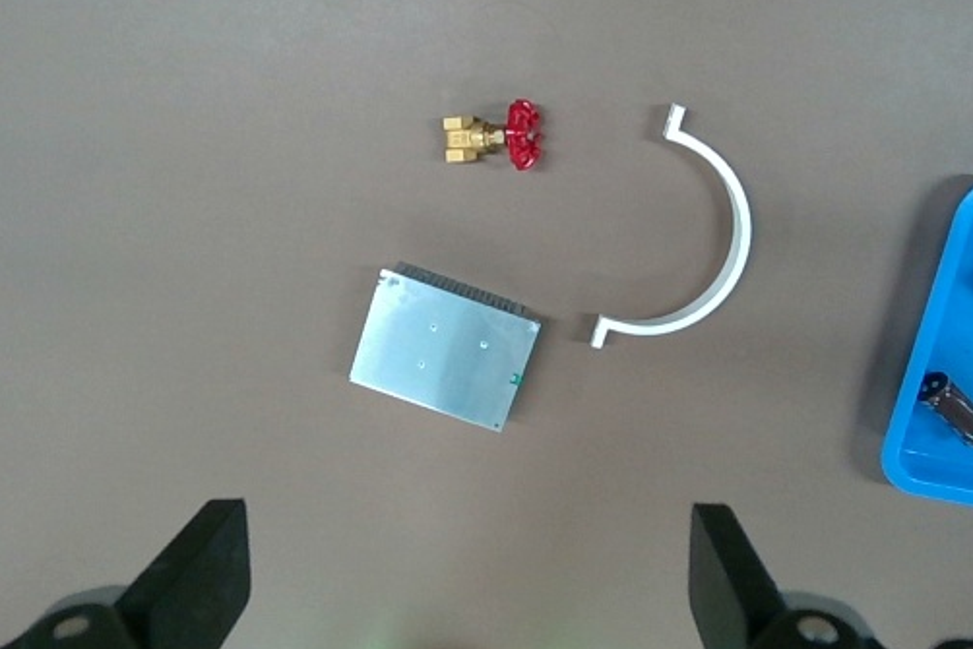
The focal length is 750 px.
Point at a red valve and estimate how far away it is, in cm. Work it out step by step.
Location: (524, 136)
Edge pixels: (520, 99), (527, 169)
Size in the image = sqrt((527 - 520)^2 + (169 - 99)^2) = 70 px
Real size ≈ 5.1 cm
Depth = focal length * real size / size in the image = 750 * 5.1 / 70 = 54.6 cm
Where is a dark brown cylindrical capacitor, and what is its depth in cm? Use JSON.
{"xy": [942, 396], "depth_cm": 58.7}
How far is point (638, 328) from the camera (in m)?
0.592
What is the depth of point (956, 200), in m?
0.581
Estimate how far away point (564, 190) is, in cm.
59.7
